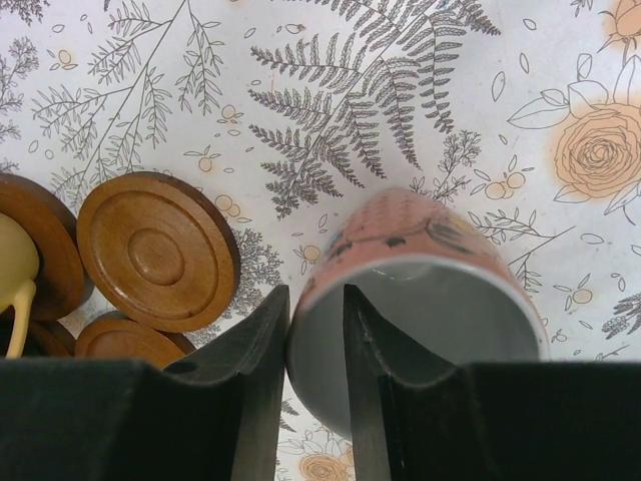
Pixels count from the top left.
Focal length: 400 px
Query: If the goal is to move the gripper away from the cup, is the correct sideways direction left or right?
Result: left
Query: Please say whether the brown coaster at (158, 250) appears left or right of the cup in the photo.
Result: left
